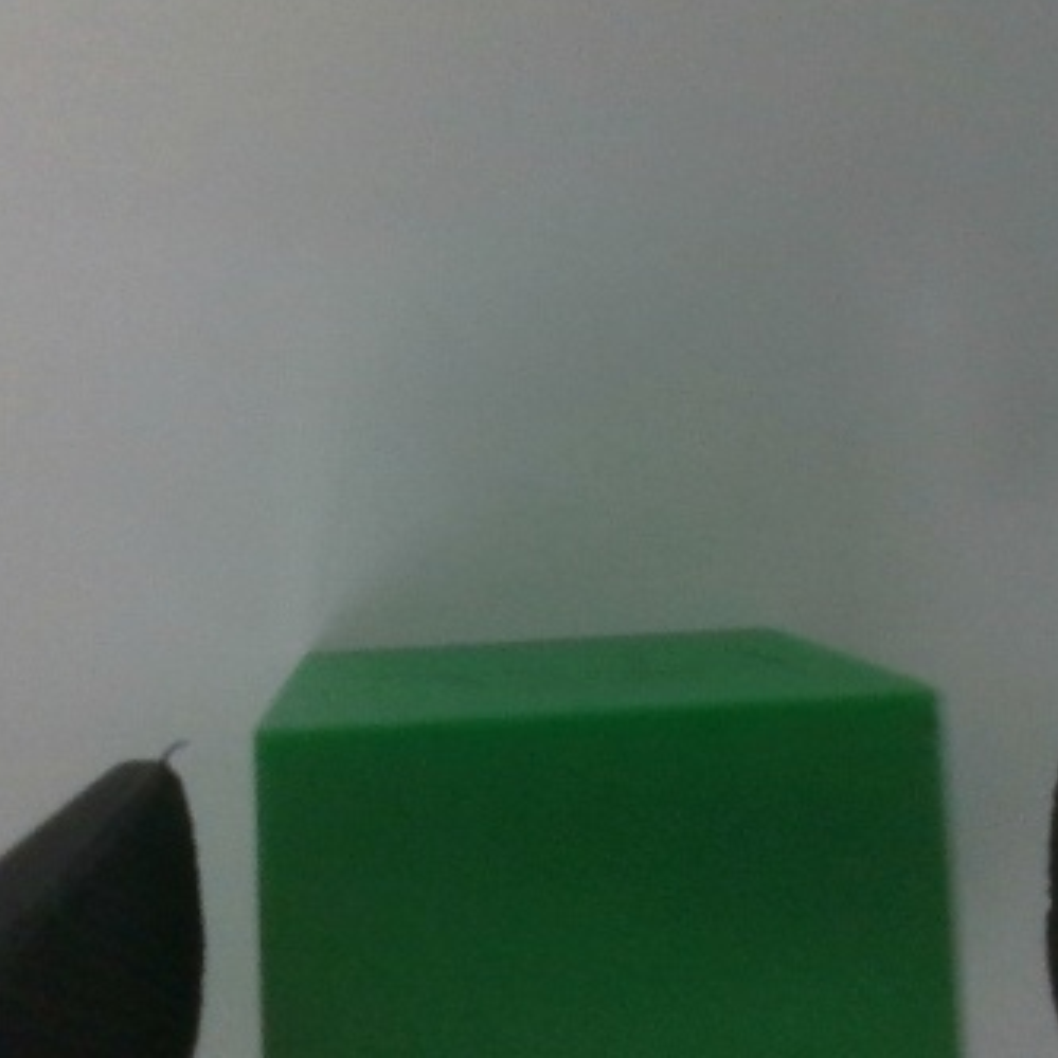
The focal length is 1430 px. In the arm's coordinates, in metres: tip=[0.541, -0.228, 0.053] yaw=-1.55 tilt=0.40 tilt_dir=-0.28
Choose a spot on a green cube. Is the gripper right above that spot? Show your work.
Green cube: pixel (611, 846)
Going straight down, the gripper lands at: (639, 839)
Offset right in the picture: about -0.004 m
Offset up in the picture: about 0.001 m
Picture right, in the arm's axes = (cos(yaw), sin(yaw)) = (cos(-1.55), sin(-1.55)) = (0.021, -1.000)
Picture up, in the arm's axes = (-sin(yaw), cos(yaw)) = (1.000, 0.021)
Move = offset right * picture right + offset up * picture up = -0.004 * (0.021, -1.000) + 0.001 * (1.000, 0.021) = (0.001, 0.004) m
New position = tip + move = (0.541, -0.228) + (0.001, 0.004) = (0.542, -0.224) m
Distance to move = sqrt(0.001^2 + 0.004^2) = 0.004 m
Lined up (within 0.02 m)? 0.004 < 0.02, so yes
